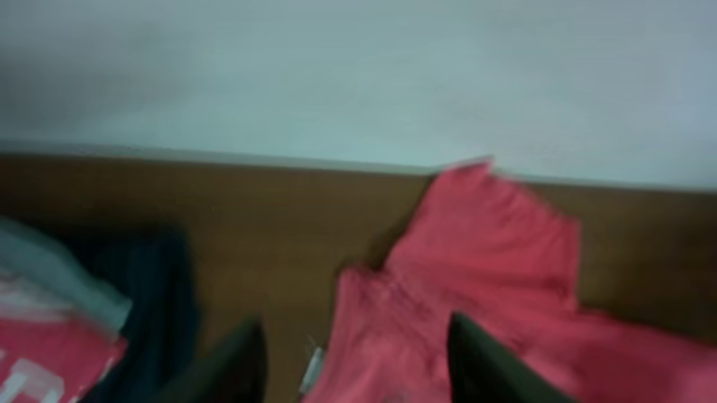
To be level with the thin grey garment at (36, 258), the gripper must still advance 14.8 cm.
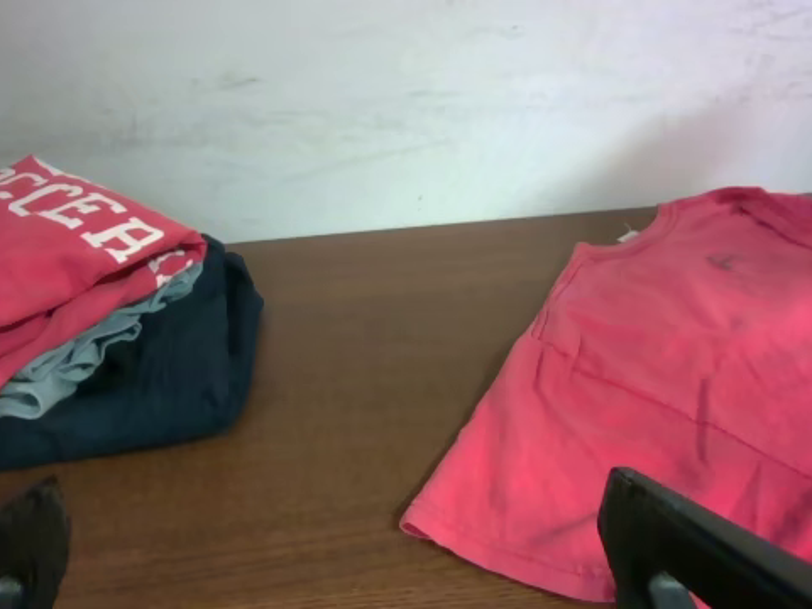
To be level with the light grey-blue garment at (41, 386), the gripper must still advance 19.1 cm.
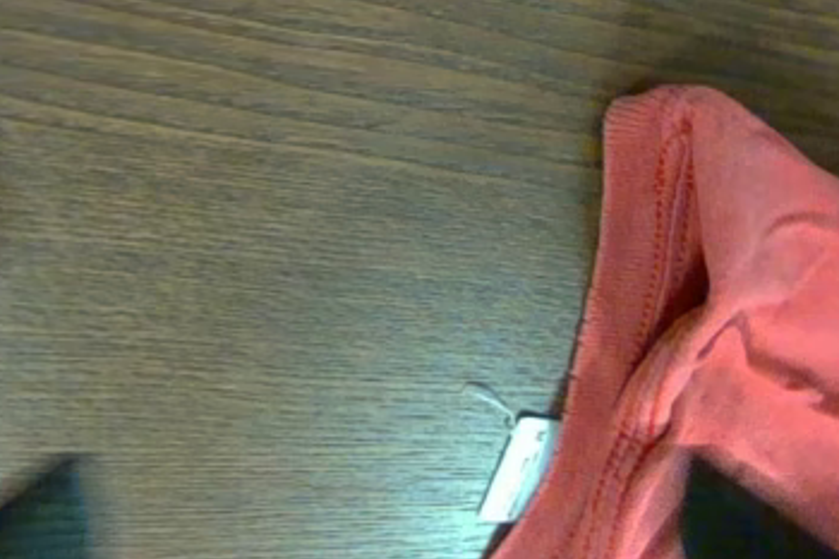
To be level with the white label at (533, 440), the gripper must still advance 8.5 cm.
